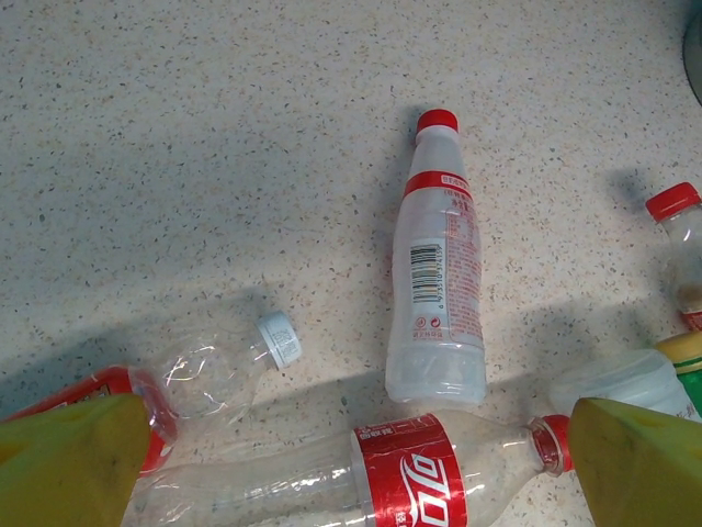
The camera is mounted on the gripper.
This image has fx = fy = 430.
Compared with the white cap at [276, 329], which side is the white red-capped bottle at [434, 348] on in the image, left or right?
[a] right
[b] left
a

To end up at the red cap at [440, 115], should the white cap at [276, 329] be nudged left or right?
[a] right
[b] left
a

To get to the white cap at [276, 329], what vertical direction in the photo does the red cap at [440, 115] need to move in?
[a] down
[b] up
a

